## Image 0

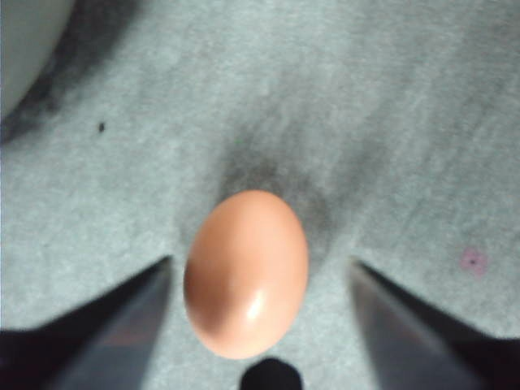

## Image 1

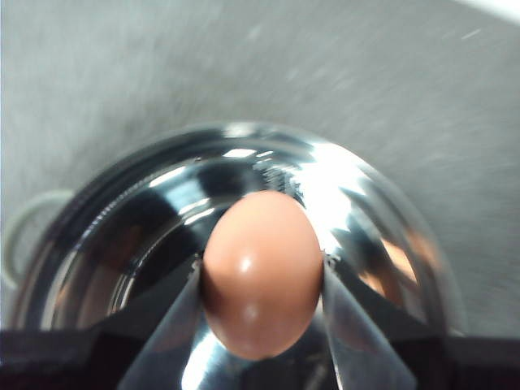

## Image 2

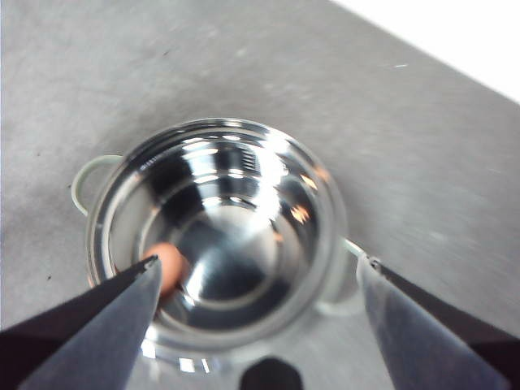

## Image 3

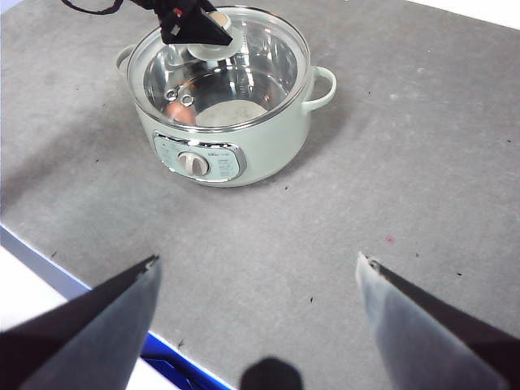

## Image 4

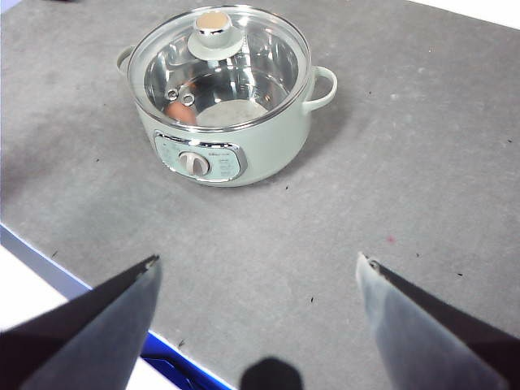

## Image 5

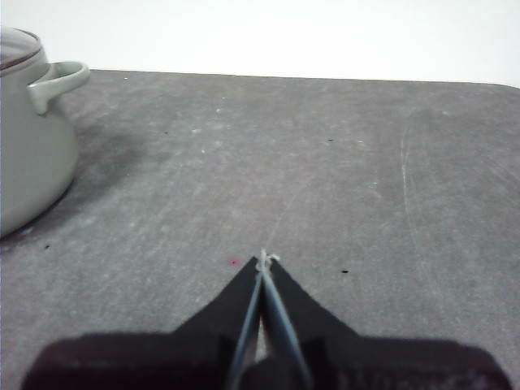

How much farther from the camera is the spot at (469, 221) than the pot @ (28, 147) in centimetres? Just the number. 5.1
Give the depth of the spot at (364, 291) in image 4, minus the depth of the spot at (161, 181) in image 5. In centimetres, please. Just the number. -26.8
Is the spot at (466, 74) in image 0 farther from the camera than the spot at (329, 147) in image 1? no
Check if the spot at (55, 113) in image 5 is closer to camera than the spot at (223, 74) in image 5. yes
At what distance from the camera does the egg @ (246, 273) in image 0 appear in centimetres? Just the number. 11.5
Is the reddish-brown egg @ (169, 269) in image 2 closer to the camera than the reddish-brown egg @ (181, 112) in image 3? yes
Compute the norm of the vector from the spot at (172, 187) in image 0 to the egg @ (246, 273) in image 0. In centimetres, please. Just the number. 5.6
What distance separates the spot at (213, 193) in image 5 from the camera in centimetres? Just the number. 37.8
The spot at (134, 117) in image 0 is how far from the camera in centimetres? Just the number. 14.9
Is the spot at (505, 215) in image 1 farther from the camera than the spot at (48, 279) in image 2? no
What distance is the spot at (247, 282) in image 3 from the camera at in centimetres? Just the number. 45.9
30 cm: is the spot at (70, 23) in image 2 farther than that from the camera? yes
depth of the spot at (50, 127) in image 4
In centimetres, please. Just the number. 60.8
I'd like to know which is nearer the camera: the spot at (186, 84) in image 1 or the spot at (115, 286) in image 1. spot at (115, 286) in image 1
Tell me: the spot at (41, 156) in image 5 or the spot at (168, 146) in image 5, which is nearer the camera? spot at (41, 156) in image 5
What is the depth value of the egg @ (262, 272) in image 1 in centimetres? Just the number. 10.9
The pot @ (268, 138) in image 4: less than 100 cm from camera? yes
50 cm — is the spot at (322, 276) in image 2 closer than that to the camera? yes
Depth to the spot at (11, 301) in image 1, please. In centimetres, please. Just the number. 20.1
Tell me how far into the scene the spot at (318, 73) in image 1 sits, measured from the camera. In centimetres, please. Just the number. 41.7
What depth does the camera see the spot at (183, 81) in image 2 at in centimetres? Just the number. 56.4
